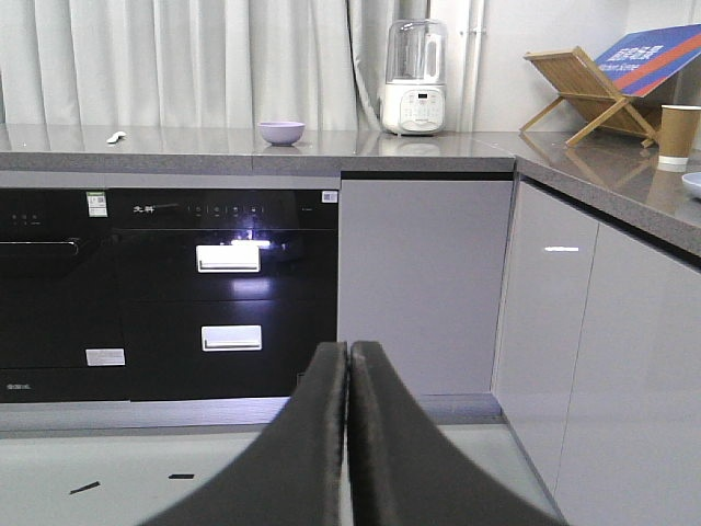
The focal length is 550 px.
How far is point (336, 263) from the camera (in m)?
1.448
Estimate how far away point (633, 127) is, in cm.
161.9
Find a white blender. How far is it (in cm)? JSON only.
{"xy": [414, 82], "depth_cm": 171.2}
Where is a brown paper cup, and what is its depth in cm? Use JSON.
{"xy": [680, 119], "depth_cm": 122.1}
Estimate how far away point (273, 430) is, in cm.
8.4
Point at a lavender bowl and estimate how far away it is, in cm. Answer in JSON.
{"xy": [283, 132], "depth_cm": 152.1}
